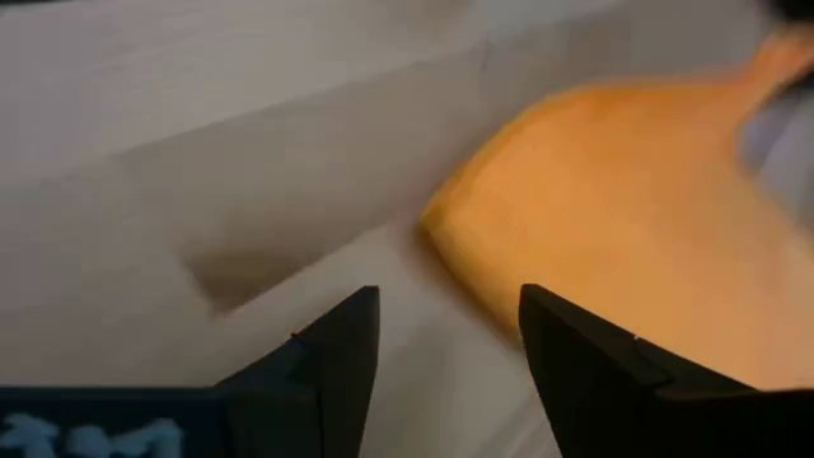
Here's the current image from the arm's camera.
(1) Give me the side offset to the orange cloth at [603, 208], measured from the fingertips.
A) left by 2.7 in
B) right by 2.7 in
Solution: B
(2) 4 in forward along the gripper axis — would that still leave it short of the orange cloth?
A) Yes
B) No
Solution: B
